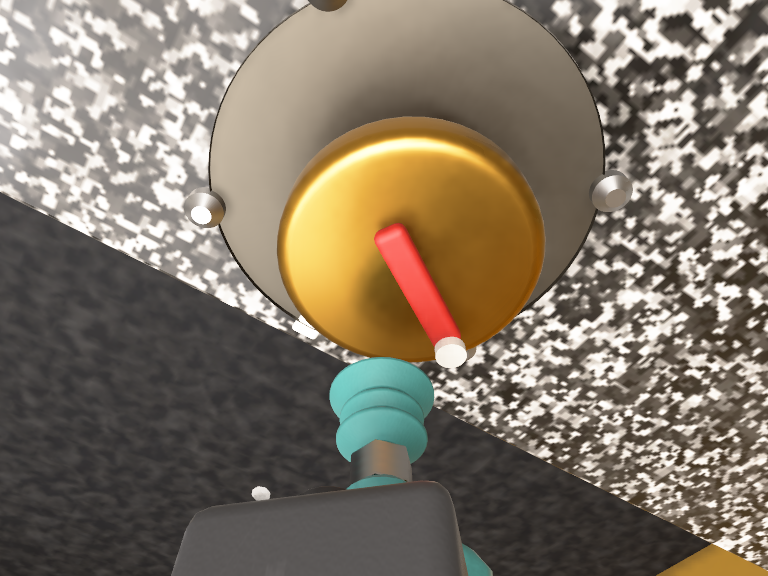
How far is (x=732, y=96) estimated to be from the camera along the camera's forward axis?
0.555 ft

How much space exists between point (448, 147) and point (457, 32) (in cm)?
4.3

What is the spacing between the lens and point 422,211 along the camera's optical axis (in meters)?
0.131

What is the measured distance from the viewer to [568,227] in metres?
0.178

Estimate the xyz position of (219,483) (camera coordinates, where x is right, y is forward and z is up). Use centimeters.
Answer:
(-47.3, 160.5, -56.2)

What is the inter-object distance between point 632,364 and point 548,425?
4.6 cm

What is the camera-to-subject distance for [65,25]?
0.518ft

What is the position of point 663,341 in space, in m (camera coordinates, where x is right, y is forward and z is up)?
(0.112, 0.223, -0.021)

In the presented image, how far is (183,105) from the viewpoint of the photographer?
0.560ft

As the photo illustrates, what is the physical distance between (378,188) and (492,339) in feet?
0.371

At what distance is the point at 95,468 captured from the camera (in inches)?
61.69

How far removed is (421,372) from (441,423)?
54.55 inches

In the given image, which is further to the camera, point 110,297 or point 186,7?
point 110,297

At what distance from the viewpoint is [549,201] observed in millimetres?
174

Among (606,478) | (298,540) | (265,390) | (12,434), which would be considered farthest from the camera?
(12,434)

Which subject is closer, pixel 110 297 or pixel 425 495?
pixel 425 495

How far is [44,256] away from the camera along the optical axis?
1178 mm

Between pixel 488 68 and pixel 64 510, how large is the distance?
6.420 feet

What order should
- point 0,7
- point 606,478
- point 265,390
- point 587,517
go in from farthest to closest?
1. point 587,517
2. point 265,390
3. point 606,478
4. point 0,7

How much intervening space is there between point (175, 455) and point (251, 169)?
5.086ft

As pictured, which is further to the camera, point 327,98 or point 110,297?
point 110,297

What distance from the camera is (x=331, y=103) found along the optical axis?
0.157m

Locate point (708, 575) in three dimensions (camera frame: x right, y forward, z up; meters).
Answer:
(1.010, 1.739, -0.895)
